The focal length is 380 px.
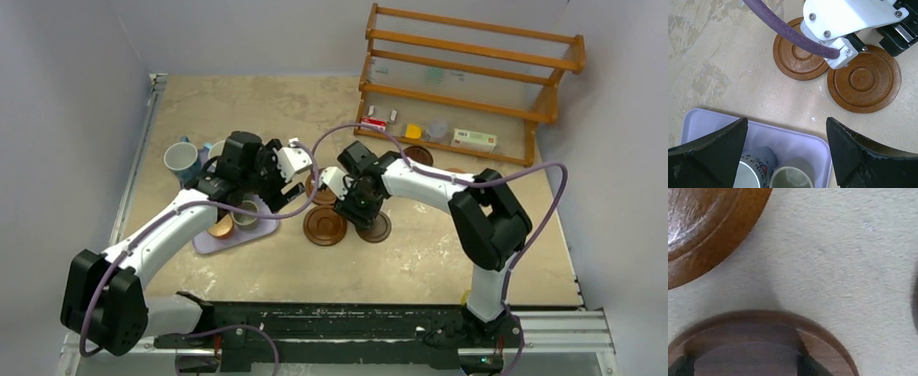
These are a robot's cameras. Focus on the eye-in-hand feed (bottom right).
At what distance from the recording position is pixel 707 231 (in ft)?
0.387

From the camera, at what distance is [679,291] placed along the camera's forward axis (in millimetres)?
138

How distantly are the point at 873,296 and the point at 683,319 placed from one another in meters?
0.073

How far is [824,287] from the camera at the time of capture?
0.141 m

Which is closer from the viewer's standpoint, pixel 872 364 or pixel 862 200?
pixel 862 200

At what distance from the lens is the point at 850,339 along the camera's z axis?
15.3cm

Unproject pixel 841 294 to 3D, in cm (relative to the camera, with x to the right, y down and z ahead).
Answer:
(1.8, 0.5, 14.3)

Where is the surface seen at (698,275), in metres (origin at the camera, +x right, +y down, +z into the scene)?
(-0.031, -0.002, 0.124)

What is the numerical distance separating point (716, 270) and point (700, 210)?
0.026 metres

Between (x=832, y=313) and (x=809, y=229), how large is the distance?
35 mm

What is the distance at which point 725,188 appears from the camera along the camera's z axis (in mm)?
112

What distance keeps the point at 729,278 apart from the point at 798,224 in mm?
32

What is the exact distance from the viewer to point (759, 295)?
0.462 feet

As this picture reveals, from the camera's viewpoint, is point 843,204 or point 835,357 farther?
point 835,357

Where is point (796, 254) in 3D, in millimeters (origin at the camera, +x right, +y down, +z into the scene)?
(1, -9, 134)

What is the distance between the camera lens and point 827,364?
15.3cm

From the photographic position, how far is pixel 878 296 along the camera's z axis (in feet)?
0.474

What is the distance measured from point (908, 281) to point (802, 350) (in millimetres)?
47

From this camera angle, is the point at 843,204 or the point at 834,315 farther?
the point at 834,315

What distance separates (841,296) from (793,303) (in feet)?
0.060

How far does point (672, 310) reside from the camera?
142 mm
